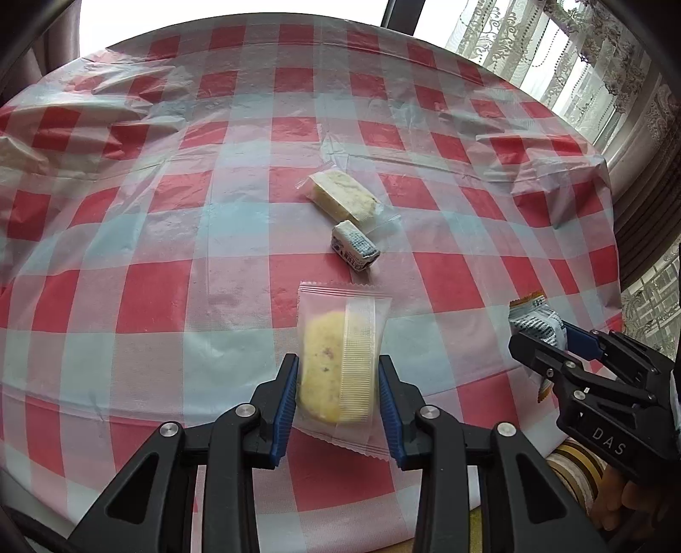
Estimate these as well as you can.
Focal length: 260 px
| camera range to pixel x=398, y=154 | 28.5 centimeters |
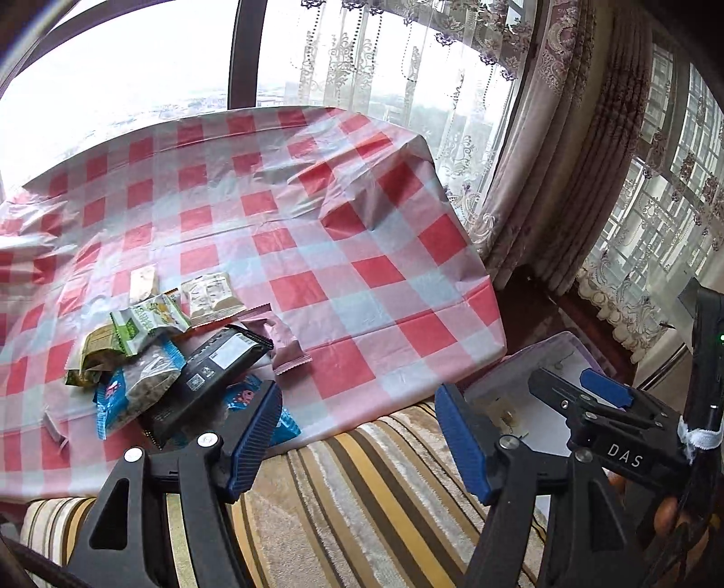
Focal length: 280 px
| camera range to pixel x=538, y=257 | 145.3 centimeters |
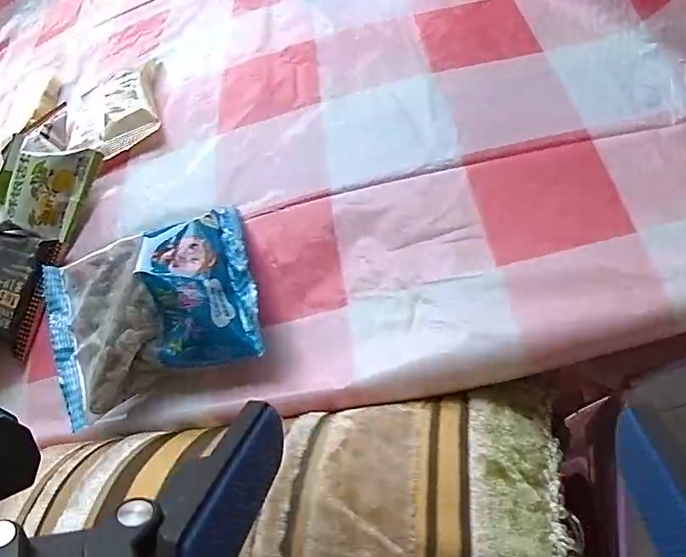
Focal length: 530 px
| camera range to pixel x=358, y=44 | 26.2 centimeters |
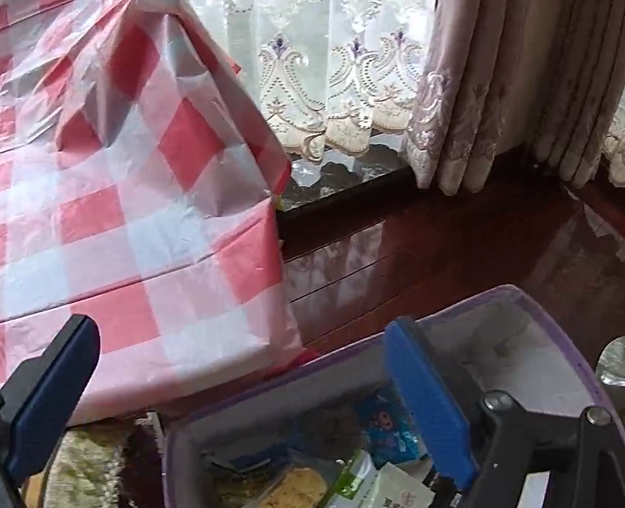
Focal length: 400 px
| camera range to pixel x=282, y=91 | 96.3 centimeters |
